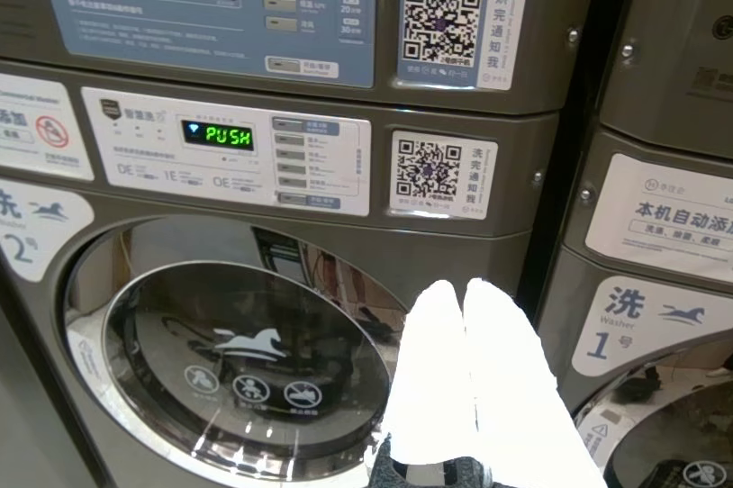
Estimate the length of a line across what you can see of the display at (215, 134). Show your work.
True size ≈ 6.7 cm
Opposite edges: (183, 131), (253, 139)
Size in the image = sqrt((253 - 183)^2 + (139 - 131)^2) = 70 px
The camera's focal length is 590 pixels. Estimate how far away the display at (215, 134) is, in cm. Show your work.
Distance = focal length * true size / size in the image = 590 * 6.7 / 70 = 56.5 cm
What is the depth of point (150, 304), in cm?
73.6
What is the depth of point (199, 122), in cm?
54.3
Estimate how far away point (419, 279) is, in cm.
64.4
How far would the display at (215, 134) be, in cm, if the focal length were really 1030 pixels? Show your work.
Distance = focal length * true size / size in the image = 1030 * 6.7 / 70 = 98.6 cm
